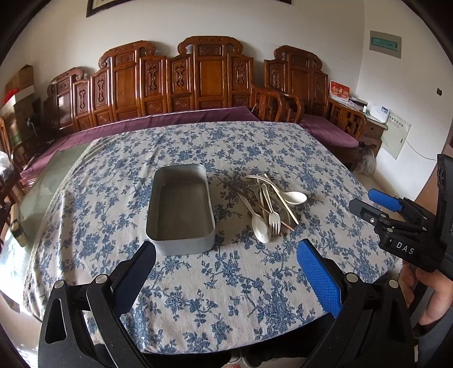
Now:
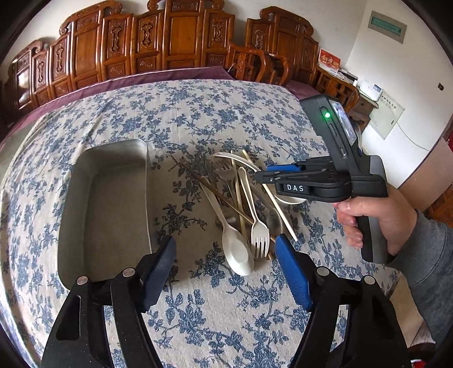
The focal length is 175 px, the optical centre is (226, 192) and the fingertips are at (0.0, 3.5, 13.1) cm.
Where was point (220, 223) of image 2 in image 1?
[250, 213]
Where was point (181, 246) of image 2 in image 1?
[226, 226]
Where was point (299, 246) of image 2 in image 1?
[302, 231]
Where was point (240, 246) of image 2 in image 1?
[262, 224]
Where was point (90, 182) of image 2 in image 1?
[160, 190]
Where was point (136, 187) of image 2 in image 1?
[197, 194]
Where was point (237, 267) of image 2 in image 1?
[260, 237]
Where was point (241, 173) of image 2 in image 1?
[263, 187]
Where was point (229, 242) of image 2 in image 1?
[256, 223]
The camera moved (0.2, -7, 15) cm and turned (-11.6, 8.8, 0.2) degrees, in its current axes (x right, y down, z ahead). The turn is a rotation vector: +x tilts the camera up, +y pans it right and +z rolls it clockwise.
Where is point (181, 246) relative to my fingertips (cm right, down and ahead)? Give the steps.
Match in image 1: (226, 226)
Lens distortion: small
Corrected for the turn = (226, 226) rotated by (11.6, -8.8, -0.2) degrees = (199, 190)
Disparity in y = 190 − 246 = -56 px
Pixels from centre = 190 − 192 = -2 px
Depth = (focal length × move down − pixels from centre × move ahead) / disparity = (175 × (-7) − (-2) × 15) / (-56) = (-1225 − (-30)) / (-56) = -1195 / (-56) = 21.3 cm
Right of the camera ≈ -5.7 cm
Down from the camera ≈ 7.0 cm
Offset = (right, down, depth) − fingertips = (-5.7, 7.0, 21.3) − (0.0, 3.5, 13.1) = (-5.7, 3.5, 8.2) cm
Between the fingers? no
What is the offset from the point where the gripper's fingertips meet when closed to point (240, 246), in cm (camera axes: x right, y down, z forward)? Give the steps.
Match in image 1: (262, 224)
Lens distortion: small
Corrected for the turn = (262, 224) rotated by (11.6, -8.8, -0.2) degrees = (234, 188)
Disparity in y = 188 − 246 = -58 px
Pixels from centre = 188 − 192 = -4 px
Depth = (focal length × move down − pixels from centre × move ahead) / disparity = (175 × (-7) − (-4) × 15) / (-58) = (-1225 − (-60)) / (-58) = -1165 / (-58) = 20.1 cm
Right of the camera ≈ 1.7 cm
Down from the camera ≈ 6.3 cm
Offset = (right, down, depth) − fingertips = (1.7, 6.3, 20.1) − (0.0, 3.5, 13.1) = (1.7, 2.8, 7.0) cm
Between the fingers? no
